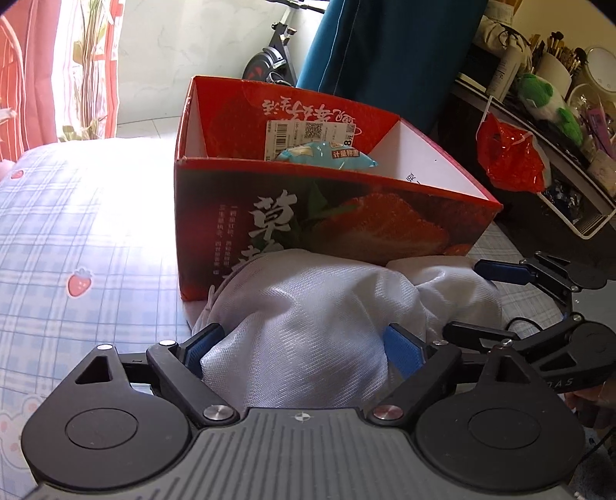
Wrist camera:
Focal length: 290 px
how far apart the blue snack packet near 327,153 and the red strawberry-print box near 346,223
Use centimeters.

About 15.9 cm, straight-line.

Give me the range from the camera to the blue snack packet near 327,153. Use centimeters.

About 32.7 cm from the camera.

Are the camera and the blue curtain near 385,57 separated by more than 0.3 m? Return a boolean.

true

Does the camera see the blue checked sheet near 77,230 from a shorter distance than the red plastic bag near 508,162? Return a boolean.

true

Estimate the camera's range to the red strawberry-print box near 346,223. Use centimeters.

It's about 20.4 cm away.

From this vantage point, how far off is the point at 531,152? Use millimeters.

Looks like 388 mm.

